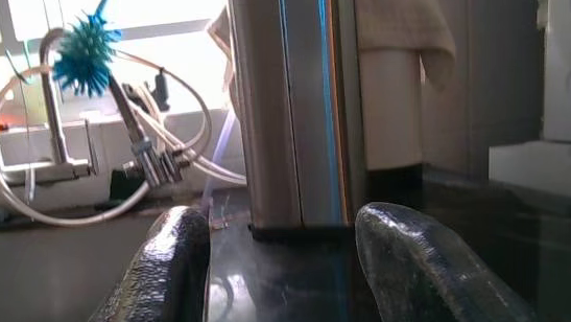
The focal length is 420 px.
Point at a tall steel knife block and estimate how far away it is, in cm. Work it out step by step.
Location: (290, 2)
Edge pixels: (238, 97), (359, 87)
Apparent span = √((359 − 238)² + (97 − 87)²) = 121 px
Actual span ≈ 11.0 cm
Depth = focal length × actual span / apparent span = 420 × 11.0 / 121 = 38.2 cm
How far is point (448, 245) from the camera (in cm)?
7.1
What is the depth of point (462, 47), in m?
0.644
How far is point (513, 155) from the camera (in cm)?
55.6
